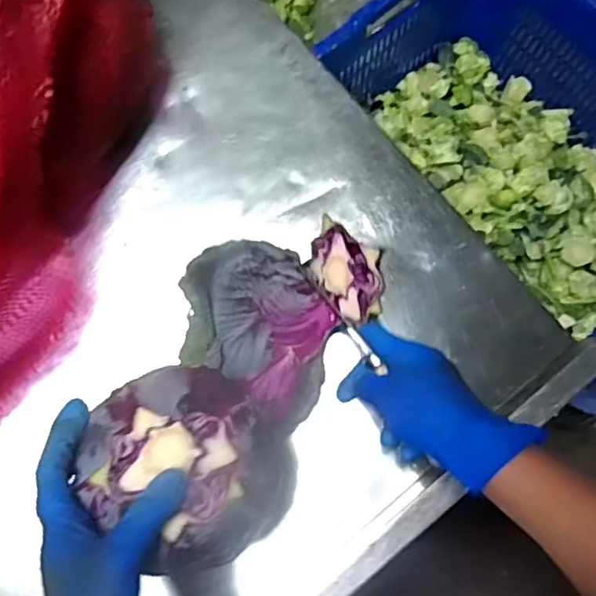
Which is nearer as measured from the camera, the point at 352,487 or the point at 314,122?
the point at 314,122

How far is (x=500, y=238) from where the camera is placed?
926 mm

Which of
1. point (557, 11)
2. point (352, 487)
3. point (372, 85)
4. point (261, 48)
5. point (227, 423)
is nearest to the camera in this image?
point (227, 423)

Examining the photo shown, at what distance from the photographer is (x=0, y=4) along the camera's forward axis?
37.4 centimetres

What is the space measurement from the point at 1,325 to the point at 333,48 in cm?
55.5

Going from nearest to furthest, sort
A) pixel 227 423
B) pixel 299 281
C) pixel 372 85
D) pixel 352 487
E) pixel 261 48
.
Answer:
pixel 227 423, pixel 299 281, pixel 261 48, pixel 352 487, pixel 372 85

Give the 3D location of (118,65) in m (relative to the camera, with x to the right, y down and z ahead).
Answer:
(-0.150, -0.195, 0.499)

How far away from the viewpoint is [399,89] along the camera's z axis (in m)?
1.043

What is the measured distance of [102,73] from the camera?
0.479 m

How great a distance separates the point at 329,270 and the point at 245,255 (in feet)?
0.240

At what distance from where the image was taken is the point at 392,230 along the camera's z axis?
544mm

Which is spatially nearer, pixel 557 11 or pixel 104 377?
pixel 104 377

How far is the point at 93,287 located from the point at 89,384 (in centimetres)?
9.0

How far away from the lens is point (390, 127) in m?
0.974

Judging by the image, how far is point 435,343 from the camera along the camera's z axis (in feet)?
1.723

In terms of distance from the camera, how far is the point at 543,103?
1003 millimetres

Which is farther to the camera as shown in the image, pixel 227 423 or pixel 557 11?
pixel 557 11

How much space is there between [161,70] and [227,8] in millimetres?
93

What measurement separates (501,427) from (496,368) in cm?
12.2

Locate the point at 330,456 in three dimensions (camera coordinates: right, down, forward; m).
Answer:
(0.036, 0.178, 0.681)

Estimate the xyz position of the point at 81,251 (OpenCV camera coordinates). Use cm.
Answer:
(-19.7, -4.2, 54.4)

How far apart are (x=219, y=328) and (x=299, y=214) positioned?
0.129 metres

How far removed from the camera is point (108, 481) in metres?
0.373
